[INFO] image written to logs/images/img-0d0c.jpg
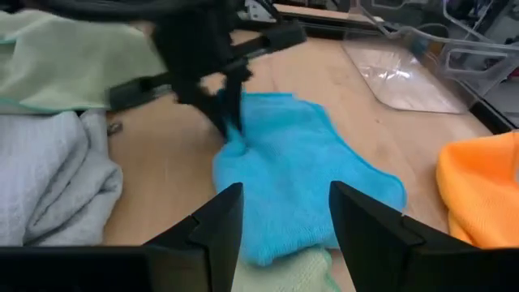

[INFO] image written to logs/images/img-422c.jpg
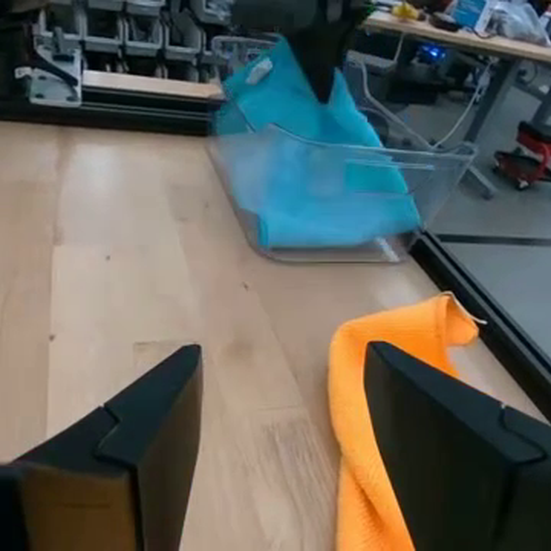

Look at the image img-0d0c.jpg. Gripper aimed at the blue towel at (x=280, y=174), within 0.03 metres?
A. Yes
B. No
B
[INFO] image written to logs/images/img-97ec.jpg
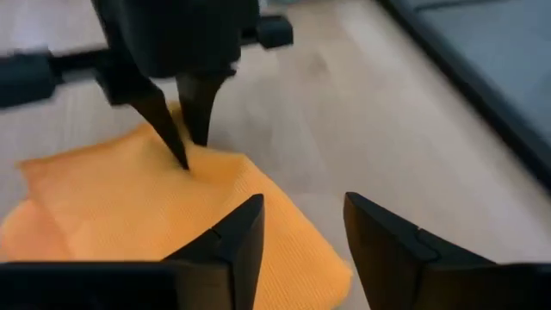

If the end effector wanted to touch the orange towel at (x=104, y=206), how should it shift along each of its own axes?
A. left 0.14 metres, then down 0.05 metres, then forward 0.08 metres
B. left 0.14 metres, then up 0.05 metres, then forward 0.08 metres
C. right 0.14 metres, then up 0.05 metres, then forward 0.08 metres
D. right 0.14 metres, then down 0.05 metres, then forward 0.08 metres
A
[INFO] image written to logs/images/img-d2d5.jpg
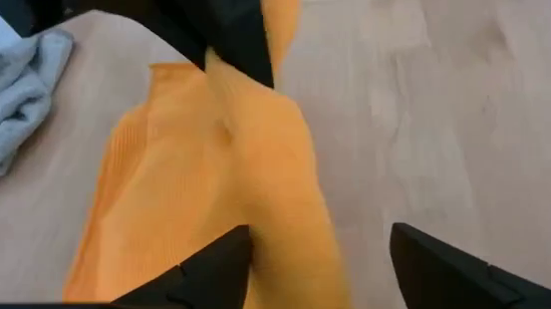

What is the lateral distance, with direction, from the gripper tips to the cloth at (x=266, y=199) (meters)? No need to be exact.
left 0.02 metres
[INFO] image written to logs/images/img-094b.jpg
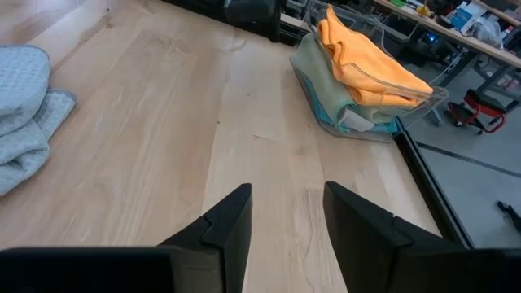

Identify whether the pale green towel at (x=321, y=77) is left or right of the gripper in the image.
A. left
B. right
B
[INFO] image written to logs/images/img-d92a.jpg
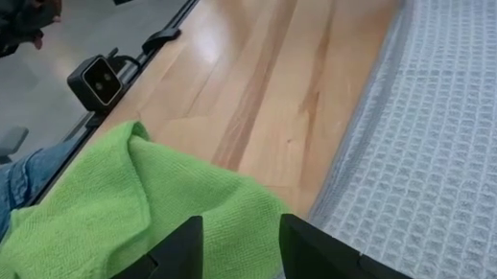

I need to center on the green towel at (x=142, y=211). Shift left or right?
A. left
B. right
A
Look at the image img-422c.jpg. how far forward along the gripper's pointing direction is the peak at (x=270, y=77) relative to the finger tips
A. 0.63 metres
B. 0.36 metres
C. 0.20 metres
B
